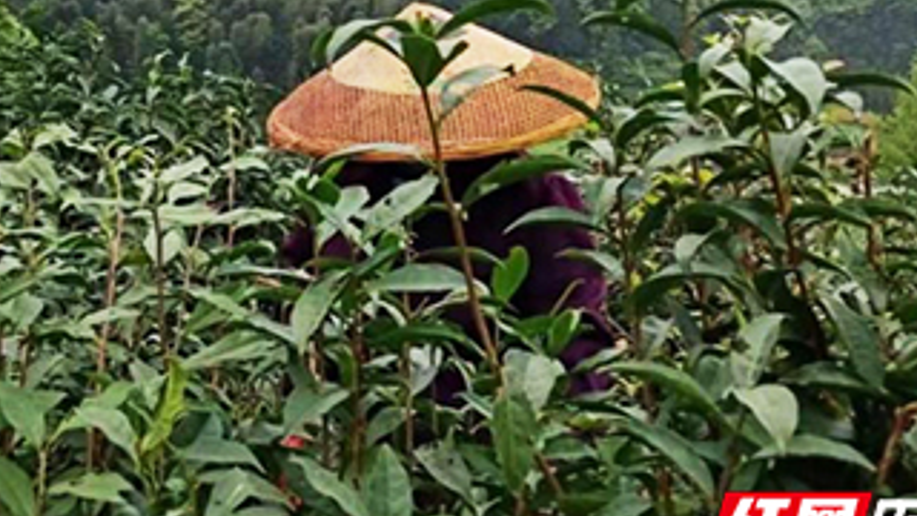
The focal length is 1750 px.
- 0.25 meters of clearance, enough for the person in tea field? True or false?
- False.
- How long do you think the conical straw hat is? Round it.
- 0.4 meters.
